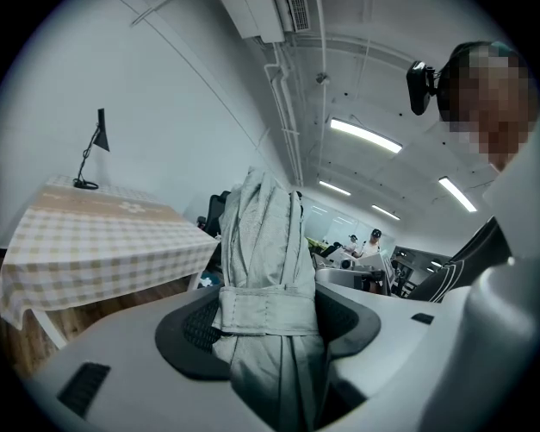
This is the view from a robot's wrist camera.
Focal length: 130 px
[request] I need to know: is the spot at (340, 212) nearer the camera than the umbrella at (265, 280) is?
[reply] nope
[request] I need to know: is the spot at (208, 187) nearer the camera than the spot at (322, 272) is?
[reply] nope
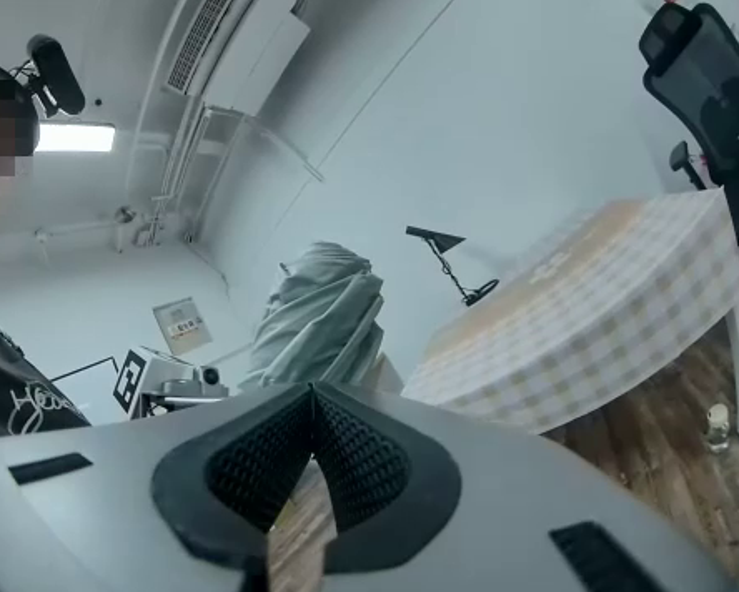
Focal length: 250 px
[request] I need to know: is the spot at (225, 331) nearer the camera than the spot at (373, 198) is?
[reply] nope
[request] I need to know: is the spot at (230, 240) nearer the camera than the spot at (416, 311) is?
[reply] nope
